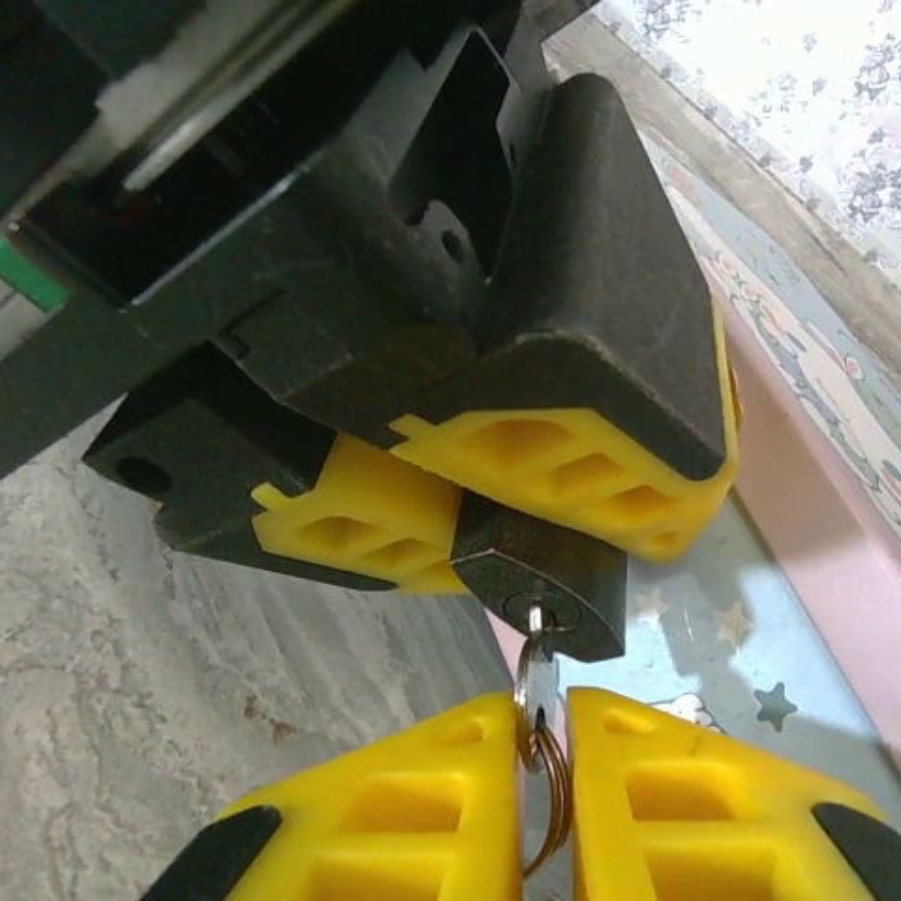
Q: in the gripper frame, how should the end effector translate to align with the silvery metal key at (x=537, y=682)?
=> Left by 0.1 centimetres / up by 0.5 centimetres.
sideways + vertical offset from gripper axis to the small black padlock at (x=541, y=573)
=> Left by 0.1 centimetres / up by 1.8 centimetres.
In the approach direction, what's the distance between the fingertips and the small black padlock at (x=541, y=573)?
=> 0.8 centimetres.
